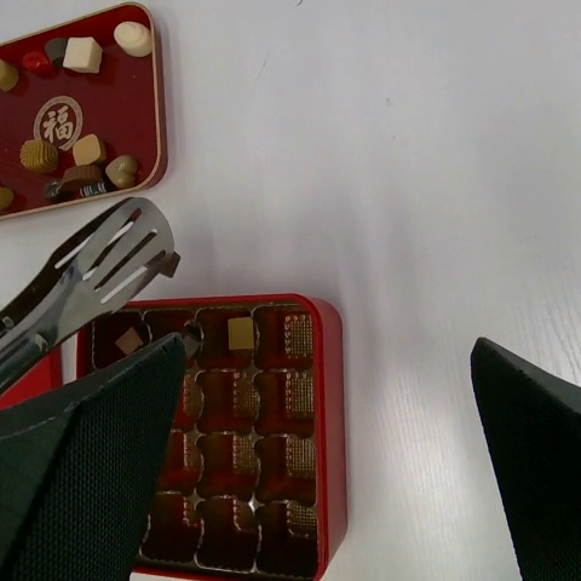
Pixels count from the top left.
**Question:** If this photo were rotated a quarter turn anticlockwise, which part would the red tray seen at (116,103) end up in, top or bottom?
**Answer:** bottom

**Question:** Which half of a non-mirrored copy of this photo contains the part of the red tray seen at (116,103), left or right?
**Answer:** left

